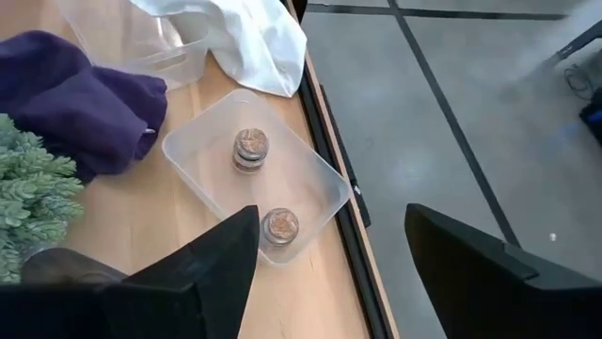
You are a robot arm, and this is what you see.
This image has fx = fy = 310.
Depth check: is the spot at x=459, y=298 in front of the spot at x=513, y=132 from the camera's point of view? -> Yep
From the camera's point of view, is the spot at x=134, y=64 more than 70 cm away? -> Nope
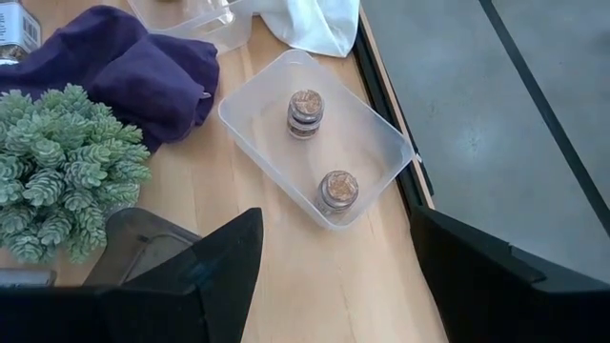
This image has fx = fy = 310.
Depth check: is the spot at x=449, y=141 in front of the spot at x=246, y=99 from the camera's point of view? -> Nope
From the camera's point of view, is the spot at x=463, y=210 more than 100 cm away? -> Yep
